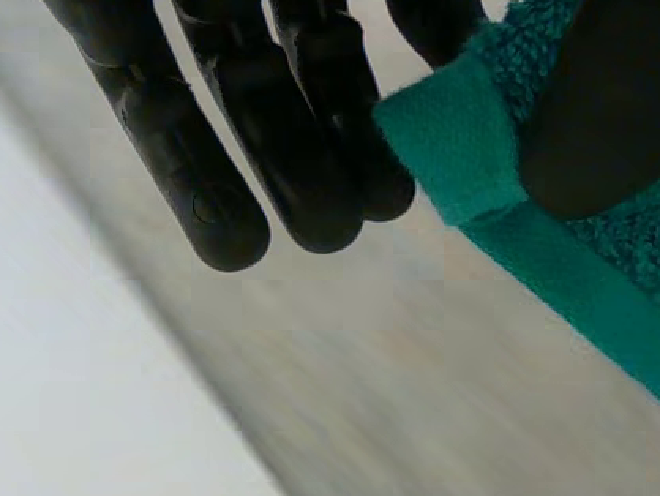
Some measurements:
So how far away from us is the point at (652, 414) in this picture? 47.4 cm
How far into the scene is the point at (199, 419), counting from the camera? 59.3 cm
What distance separates the point at (98, 261) from the camera? 65.7 cm
Camera distance of the point at (196, 372)? 60.7 cm
How far from the camera would you say the point at (356, 427) is? 55.1 cm
What's the depth of the point at (187, 450) in this frame? 58.1 cm
Quick one: depth of the point at (251, 373)? 58.7 cm
